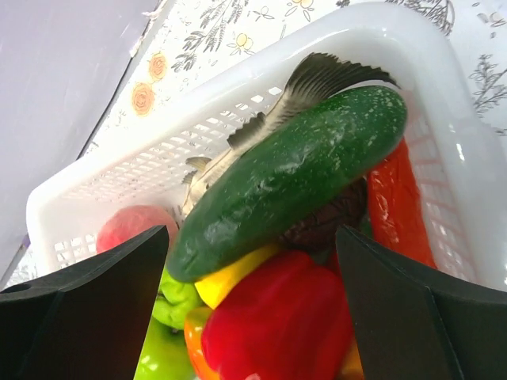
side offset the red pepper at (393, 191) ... 7.8 centimetres to the right
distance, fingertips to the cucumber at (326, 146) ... 5.3 centimetres
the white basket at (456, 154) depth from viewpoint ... 11.2 centimetres
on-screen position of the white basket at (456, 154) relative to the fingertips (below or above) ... above
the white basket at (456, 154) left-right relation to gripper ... right
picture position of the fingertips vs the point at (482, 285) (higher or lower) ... higher
